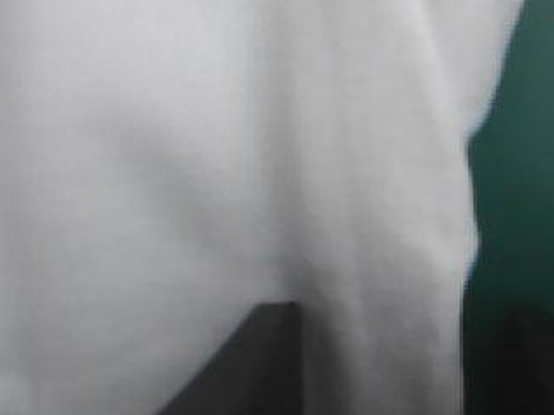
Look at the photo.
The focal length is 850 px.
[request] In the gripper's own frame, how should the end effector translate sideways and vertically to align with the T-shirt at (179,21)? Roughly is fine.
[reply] Left by 1 in, then up by 2 in
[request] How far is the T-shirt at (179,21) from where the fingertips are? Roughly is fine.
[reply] Approximately 2 in
